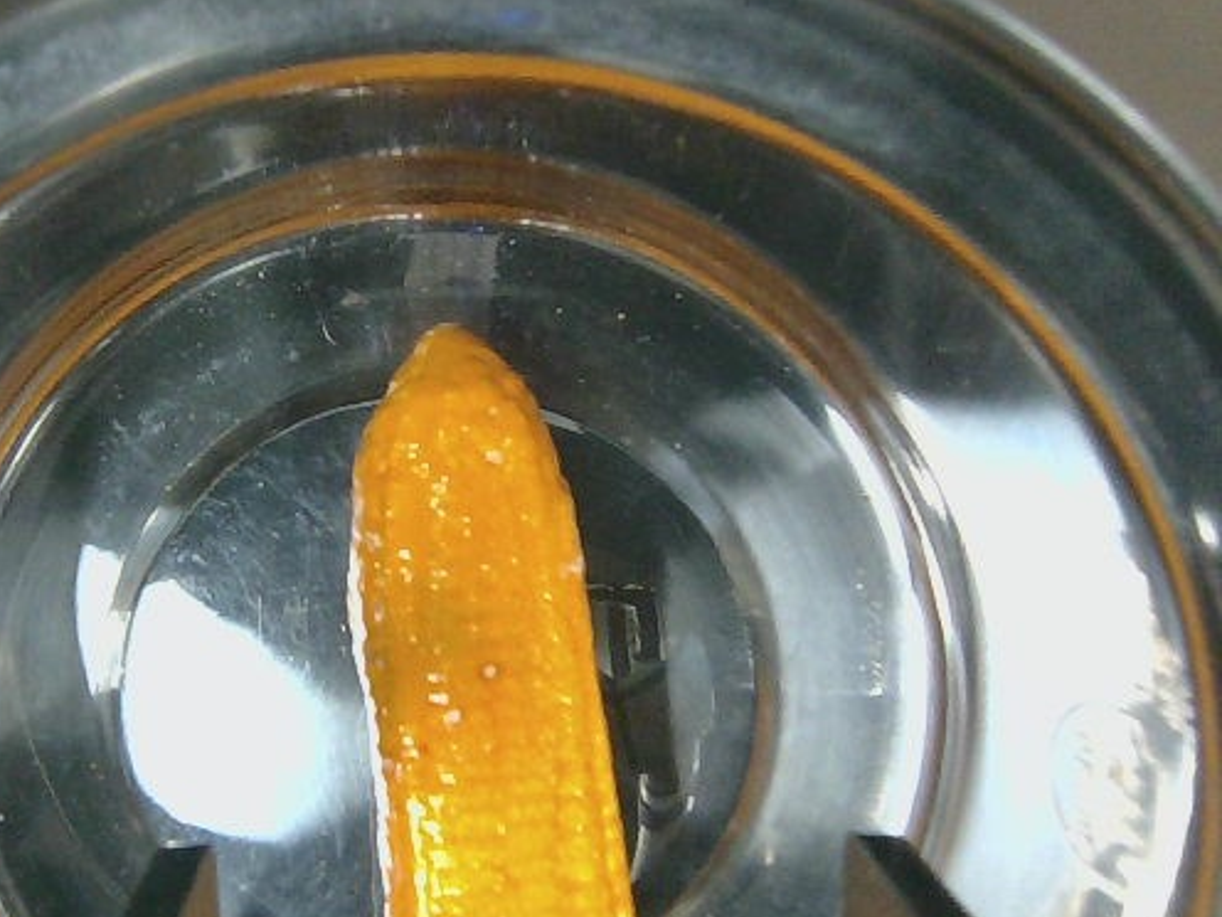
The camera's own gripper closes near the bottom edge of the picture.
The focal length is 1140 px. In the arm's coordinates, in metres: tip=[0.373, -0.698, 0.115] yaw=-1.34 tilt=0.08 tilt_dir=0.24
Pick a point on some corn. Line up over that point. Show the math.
Corn: pixel (501, 846)
Where the gripper would land: (516, 834)
Error right in the image ≈ -0.003 m
Error up in the image ≈ -0.002 m
Image right, in the arm's axes = (cos(yaw), sin(yaw)) = (cos(-1.34), sin(-1.34)) = (0.229, -0.973)
Image up, in the arm's axes = (-sin(yaw), cos(yaw)) = (0.973, 0.229)
Move = error right × image right + error up × image up = -0.003 × (0.229, -0.973) + (-0.002) × (0.973, 0.229) = (-0.003, 0.002) m
New position = tip + move = (0.373, -0.698) + (-0.003, 0.002) = (0.370, -0.696) m
Distance to move = √((-0.003)² + 0.002²) = 0.004 m
Already lined up (within 0.02 m)? 0.004 < 0.02, so yes
